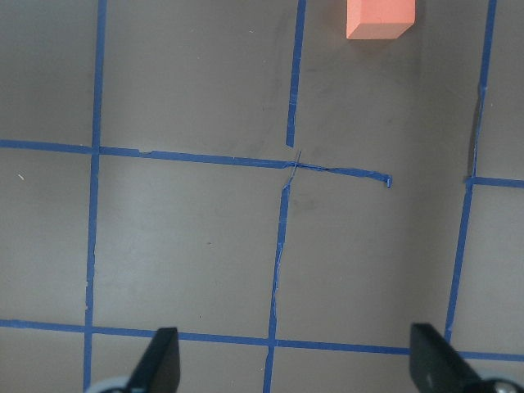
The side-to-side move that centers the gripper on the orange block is 10.5 cm to the right.
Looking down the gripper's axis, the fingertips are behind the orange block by 27.7 cm.
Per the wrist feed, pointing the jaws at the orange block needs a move up.
